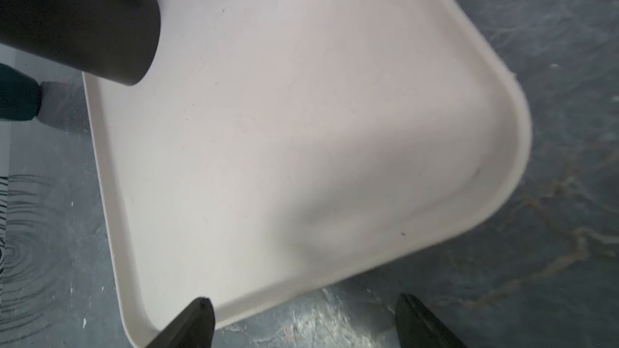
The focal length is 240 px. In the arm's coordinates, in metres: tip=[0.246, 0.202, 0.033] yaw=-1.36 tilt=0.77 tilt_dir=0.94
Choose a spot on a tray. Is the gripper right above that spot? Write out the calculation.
Tray: pixel (317, 136)
Spot straight below the gripper: (326, 288)
Error right in the picture ≈ -0.005 m
Error up in the picture ≈ 0.069 m
Picture right, in the arm's axes = (cos(yaw), sin(yaw)) = (cos(-1.36), sin(-1.36)) = (0.209, -0.978)
Picture up, in the arm's axes = (-sin(yaw), cos(yaw)) = (0.978, 0.209)
Move = error right · picture right + error up · picture up = -0.005 · (0.209, -0.978) + 0.069 · (0.978, 0.209) = (0.066, 0.019) m
Target = tip + move = (0.246, 0.202) + (0.066, 0.019) = (0.312, 0.221) m
Distance to move = √(0.066² + 0.019²) = 0.069 m
Lined up (within 0.02 m)? 0.069 ≥ 0.02, so no
